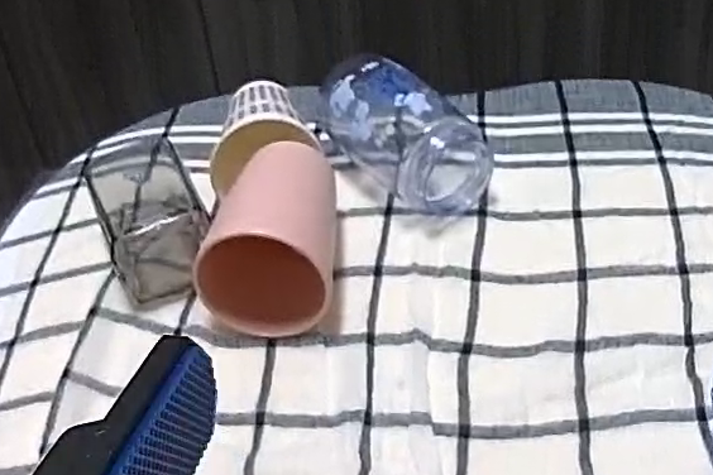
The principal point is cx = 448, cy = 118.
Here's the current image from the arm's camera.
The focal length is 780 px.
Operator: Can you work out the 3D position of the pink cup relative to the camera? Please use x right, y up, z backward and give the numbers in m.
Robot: [-0.110, -0.086, -0.417]
